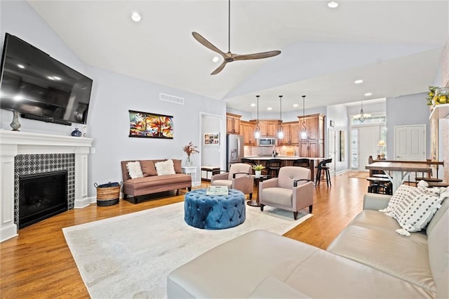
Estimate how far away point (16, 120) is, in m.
2.990
